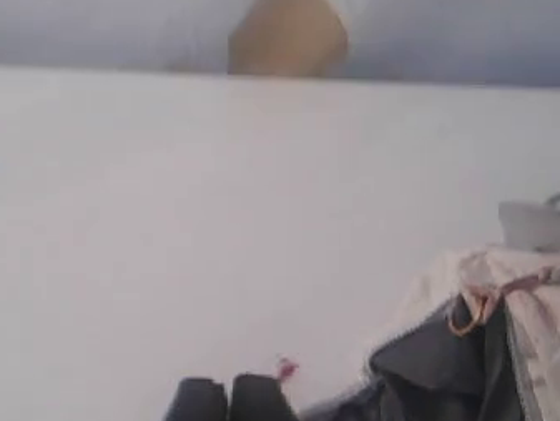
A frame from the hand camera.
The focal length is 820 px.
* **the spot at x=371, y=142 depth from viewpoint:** 76.5cm
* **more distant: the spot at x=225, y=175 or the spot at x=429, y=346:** the spot at x=225, y=175
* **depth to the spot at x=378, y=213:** 70.7cm
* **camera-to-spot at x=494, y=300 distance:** 48.4cm
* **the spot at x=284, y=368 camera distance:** 60.2cm
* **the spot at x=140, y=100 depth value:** 79.5cm
